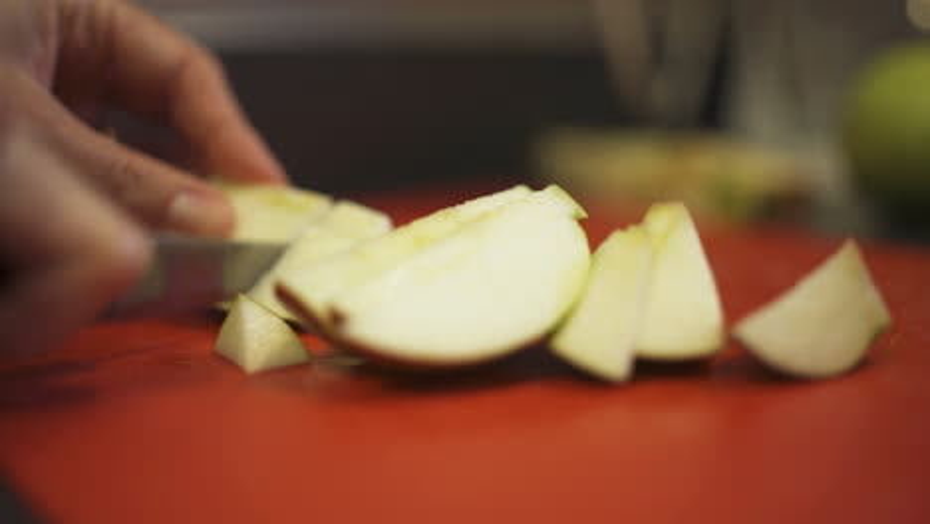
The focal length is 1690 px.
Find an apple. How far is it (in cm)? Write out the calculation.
Pixel: (460, 286)
Endpoints: (324, 326), (587, 243)
Size in pixels = sqrt((587 - 324)**2 + (326 - 243)**2) = 276 px
Physical size ~ 6.3 cm
Distance from the camera = focal length * physical size / size in pixels = 1690 * 6.3 / 276 = 38.6 cm
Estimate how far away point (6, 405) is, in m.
0.380
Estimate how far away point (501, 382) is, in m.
0.394
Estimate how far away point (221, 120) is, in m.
0.519
